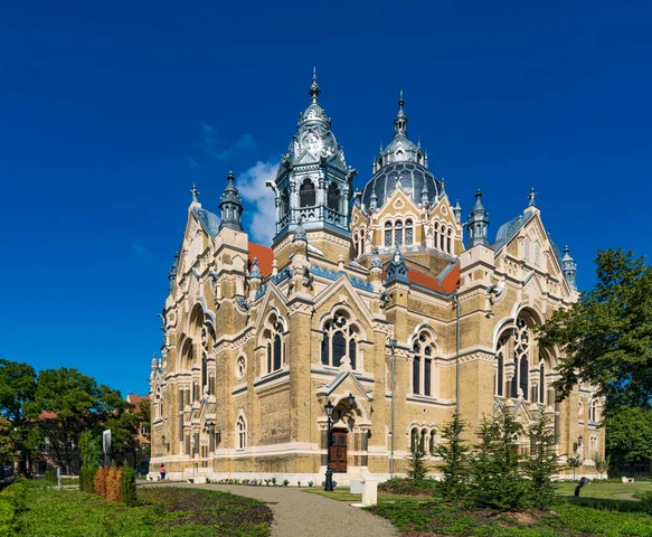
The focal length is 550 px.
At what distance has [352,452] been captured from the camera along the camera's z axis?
27.1m

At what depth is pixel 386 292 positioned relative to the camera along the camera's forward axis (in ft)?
103

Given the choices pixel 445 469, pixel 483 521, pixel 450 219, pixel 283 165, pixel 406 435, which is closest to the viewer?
pixel 483 521

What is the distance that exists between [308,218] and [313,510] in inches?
871

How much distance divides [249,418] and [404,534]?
1788 centimetres

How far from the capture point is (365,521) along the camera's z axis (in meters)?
13.7

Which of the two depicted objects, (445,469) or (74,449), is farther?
(74,449)

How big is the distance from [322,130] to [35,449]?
3400 centimetres

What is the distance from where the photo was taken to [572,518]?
1377 cm

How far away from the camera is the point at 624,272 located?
1860 centimetres

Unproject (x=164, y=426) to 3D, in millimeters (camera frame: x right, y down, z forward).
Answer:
(-12055, 11835, 40751)

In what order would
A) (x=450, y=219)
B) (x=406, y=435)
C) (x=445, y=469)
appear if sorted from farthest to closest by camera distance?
(x=450, y=219)
(x=406, y=435)
(x=445, y=469)

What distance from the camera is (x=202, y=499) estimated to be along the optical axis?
1645 centimetres

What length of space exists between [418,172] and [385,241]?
6874 millimetres

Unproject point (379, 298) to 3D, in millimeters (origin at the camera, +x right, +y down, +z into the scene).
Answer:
(2970, 1638, 30235)

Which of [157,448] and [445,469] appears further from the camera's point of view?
[157,448]

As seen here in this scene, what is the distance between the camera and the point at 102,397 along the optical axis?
49052 millimetres

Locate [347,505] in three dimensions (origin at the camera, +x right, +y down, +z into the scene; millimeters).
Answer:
(642, 7166, 16536)

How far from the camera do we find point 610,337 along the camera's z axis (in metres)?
18.1

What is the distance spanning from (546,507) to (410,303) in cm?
1883

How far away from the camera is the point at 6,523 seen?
10.9 m

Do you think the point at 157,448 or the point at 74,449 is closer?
the point at 157,448

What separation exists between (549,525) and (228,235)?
24269 mm
